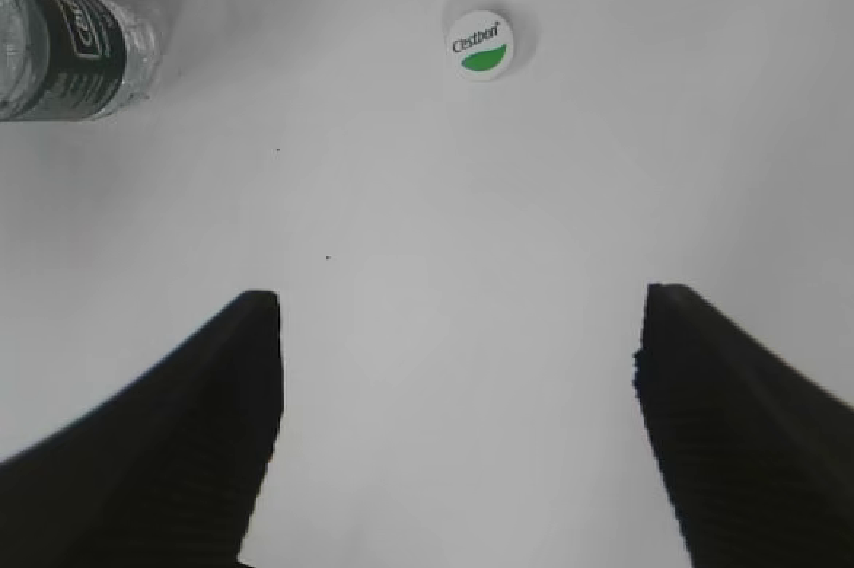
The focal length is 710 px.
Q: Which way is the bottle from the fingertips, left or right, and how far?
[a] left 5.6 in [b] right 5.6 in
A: a
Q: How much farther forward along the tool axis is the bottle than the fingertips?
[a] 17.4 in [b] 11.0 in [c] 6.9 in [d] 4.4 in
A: c
